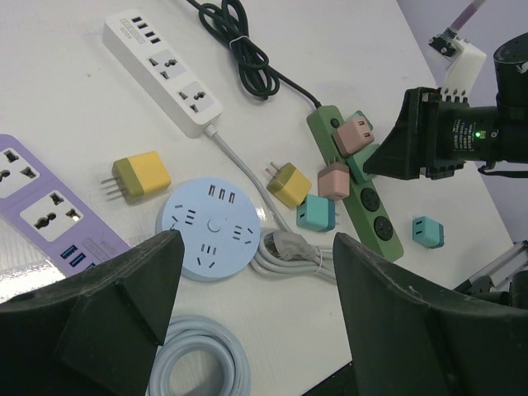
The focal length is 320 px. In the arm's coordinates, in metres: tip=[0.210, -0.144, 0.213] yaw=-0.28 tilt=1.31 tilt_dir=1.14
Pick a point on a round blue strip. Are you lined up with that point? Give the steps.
Round blue strip: at (216, 227)
Where the gripper would land if lowered vertically: (162, 285)
Offset right in the image ≈ 0.041 m
Offset up in the image ≈ 0.059 m
Image right, in the arm's axes = (cos(yaw), sin(yaw)) = (cos(-0.28), sin(-0.28)) = (0.961, -0.276)
Image up, in the arm's axes = (-sin(yaw), cos(yaw)) = (0.276, 0.961)
Move = offset right × image right + offset up × image up = 0.041 × (0.961, -0.276) + 0.059 × (0.276, 0.961) = (0.056, 0.045) m
Goal = tip + move = (0.210, -0.144) + (0.056, 0.045) = (0.266, -0.099) m
Distance to move = √(0.056² + 0.045²) = 0.072 m
Lined up (within 0.02 m)? 0.072 ≥ 0.02, so no
